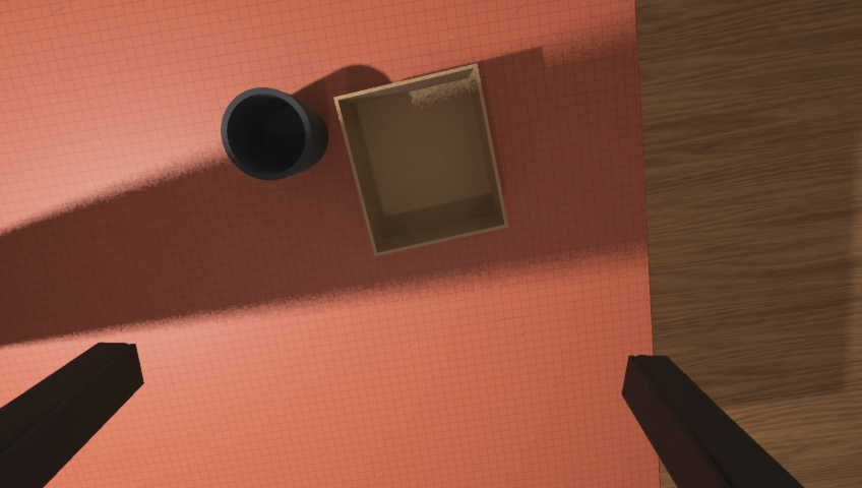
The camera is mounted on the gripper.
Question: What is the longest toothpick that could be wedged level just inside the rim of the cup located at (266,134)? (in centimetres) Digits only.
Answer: 5.6

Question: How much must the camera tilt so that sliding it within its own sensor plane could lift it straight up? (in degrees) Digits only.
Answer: 78

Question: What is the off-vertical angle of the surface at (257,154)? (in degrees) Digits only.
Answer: 3

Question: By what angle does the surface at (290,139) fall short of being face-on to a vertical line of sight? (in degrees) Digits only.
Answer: 0

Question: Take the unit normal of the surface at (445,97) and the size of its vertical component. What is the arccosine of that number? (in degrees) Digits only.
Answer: 0

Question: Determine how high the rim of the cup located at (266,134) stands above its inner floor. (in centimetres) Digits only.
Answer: 6.6

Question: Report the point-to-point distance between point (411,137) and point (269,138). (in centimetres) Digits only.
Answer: 12.1

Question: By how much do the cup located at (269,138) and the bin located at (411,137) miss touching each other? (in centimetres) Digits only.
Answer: 1.9

